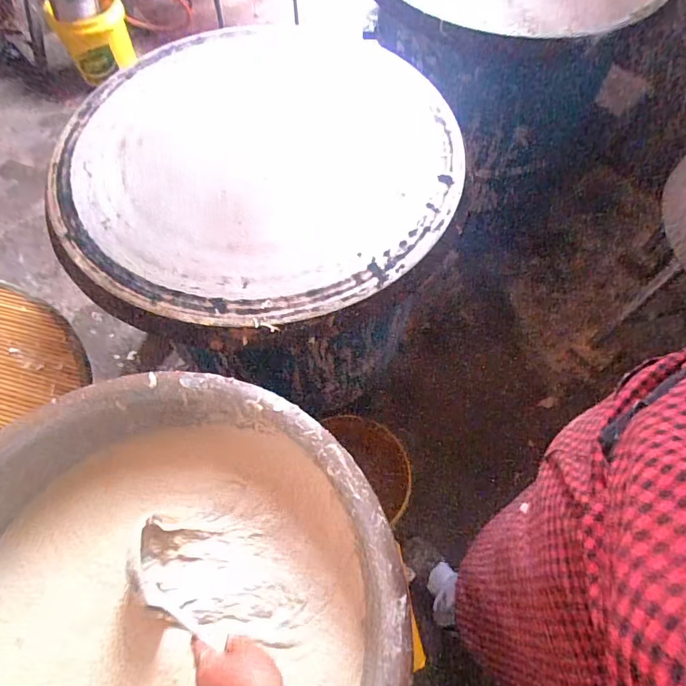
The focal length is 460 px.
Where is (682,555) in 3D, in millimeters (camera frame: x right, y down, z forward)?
(114, 71, 155)

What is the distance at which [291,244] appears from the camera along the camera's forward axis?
2.088ft

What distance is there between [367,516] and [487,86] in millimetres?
953

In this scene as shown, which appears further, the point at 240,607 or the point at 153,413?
the point at 153,413

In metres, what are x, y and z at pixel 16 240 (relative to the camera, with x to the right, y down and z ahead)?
(-1.107, -0.348, 1.565)

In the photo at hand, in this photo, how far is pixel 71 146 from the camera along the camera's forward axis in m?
0.715

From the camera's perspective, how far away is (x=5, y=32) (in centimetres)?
180.0

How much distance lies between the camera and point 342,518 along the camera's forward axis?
592 millimetres

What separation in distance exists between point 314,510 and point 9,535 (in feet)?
1.236

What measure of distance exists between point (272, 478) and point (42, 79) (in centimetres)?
223.8

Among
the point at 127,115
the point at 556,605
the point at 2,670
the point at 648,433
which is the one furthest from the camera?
the point at 127,115

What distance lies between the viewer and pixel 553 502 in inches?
14.30

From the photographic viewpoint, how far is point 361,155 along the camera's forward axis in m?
0.729

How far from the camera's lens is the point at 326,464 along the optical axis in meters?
0.542

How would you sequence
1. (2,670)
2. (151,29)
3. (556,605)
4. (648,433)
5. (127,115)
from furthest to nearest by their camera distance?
(151,29) → (127,115) → (2,670) → (556,605) → (648,433)

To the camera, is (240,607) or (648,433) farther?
(240,607)

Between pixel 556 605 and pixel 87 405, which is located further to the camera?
pixel 87 405

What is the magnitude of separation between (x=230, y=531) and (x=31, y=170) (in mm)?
1689

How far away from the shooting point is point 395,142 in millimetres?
738

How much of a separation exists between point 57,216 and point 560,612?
763 millimetres

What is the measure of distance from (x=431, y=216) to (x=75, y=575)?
65.8 centimetres

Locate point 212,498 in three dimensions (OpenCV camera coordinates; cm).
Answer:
(-16.9, 20.1, 59.6)

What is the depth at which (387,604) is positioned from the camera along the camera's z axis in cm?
47.5
